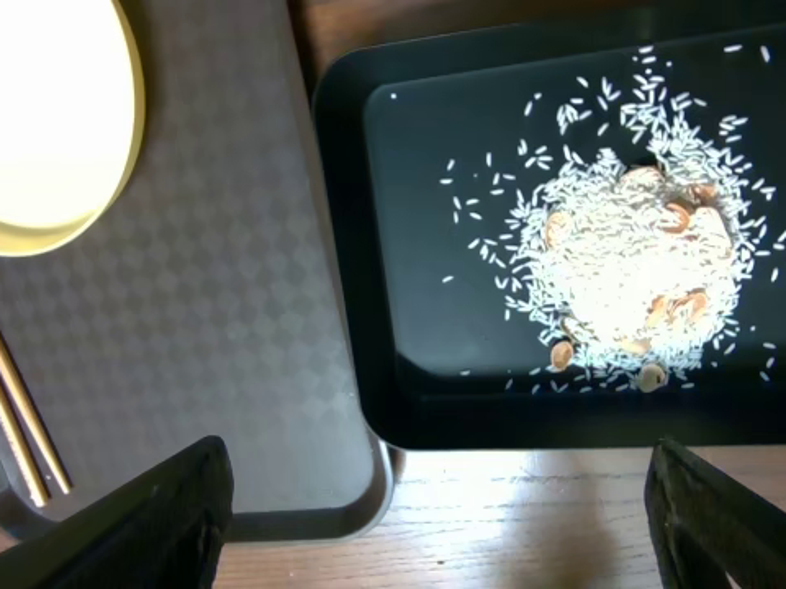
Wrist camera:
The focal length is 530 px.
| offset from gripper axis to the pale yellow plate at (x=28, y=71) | 22 cm to the left, then 6 cm up |
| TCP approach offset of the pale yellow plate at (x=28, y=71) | 23 cm |
